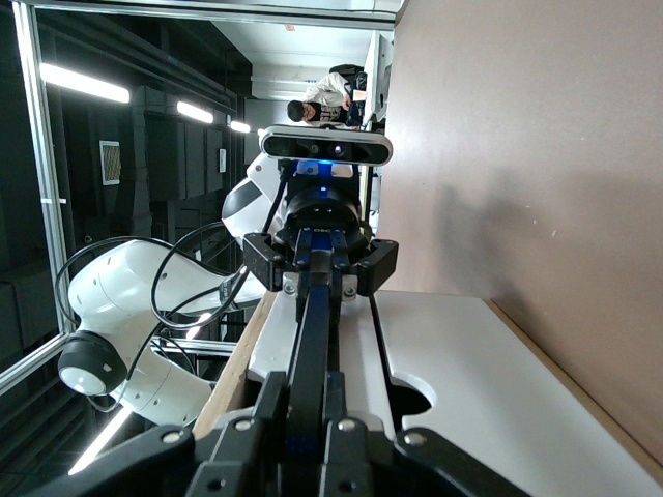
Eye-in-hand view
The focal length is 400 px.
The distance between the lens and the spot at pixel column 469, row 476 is 3.8 in.
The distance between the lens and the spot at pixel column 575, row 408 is 7.8 in.
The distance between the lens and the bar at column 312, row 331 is 7.4 in.
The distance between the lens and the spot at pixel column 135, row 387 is 26.8 in.
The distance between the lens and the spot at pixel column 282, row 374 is 6.2 in.
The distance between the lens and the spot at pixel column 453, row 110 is 21.4 in.
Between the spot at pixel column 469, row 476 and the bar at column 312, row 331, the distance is 4.1 in.
